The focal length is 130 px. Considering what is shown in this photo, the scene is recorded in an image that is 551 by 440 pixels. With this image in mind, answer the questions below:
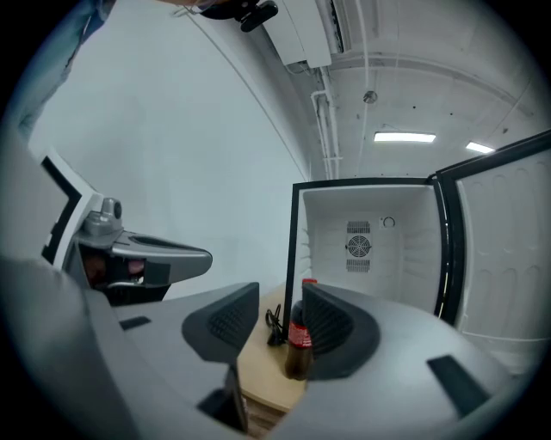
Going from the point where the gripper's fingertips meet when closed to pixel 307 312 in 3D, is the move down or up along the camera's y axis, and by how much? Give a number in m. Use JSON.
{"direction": "down", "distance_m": 0.020}

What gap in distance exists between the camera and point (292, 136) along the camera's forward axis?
5.526ft

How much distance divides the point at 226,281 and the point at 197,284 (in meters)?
0.18

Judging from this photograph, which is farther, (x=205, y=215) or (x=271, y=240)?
(x=271, y=240)

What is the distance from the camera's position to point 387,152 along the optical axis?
232.8 cm

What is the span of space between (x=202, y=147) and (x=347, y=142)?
3043 mm

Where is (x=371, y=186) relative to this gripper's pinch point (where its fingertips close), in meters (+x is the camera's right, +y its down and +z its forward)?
(0.246, -0.135, 0.177)

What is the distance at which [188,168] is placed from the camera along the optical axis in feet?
1.52

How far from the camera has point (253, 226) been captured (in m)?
0.88

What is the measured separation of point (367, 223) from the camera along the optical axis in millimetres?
444

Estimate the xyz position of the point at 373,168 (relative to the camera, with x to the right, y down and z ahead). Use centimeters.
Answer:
(268.8, -139.0, 303.3)

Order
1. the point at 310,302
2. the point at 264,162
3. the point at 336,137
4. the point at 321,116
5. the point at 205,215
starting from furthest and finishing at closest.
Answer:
the point at 336,137
the point at 321,116
the point at 264,162
the point at 205,215
the point at 310,302

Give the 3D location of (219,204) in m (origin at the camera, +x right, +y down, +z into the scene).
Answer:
(-0.290, -0.067, 0.614)

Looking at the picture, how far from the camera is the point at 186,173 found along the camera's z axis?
17.91 inches

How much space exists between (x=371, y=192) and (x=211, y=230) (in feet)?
2.09

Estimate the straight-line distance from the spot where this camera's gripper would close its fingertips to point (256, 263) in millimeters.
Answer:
846

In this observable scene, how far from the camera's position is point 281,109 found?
1.33 meters

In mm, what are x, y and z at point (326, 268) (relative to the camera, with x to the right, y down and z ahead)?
(195, 199, 475)

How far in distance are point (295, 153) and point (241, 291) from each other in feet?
6.50

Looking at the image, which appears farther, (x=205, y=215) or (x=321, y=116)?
(x=321, y=116)

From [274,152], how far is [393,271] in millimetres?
1255

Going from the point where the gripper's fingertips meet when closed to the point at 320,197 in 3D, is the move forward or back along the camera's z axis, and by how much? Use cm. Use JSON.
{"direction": "forward", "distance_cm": 27.8}

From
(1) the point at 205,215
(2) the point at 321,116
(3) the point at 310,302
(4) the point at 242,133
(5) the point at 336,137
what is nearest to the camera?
(3) the point at 310,302

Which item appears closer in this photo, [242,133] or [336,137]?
[242,133]

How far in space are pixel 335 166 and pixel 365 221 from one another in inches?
108.11

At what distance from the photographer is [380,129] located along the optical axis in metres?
1.86

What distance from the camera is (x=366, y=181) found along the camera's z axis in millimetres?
291
